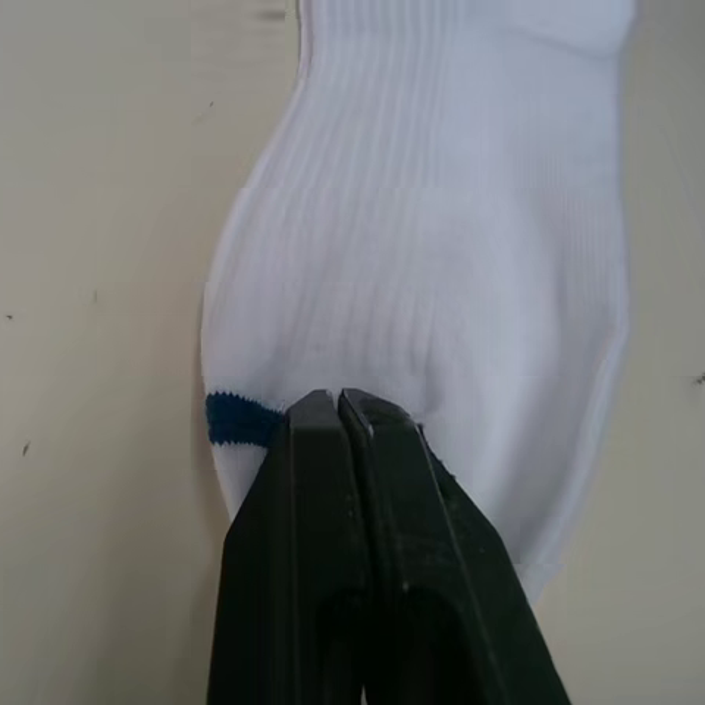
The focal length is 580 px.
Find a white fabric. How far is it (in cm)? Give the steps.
Location: (423, 250)
Endpoints: (235, 206), (626, 309)
Span in the image = sqrt((626 - 235)**2 + (309 - 206)**2) = 404 px
Real span ~ 8.3 cm
Distance = focal length * real span / span in the image = 580 * 8.3 / 404 = 11.9 cm
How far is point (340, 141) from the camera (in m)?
0.128
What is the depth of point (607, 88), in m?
0.157
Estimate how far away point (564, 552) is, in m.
0.091
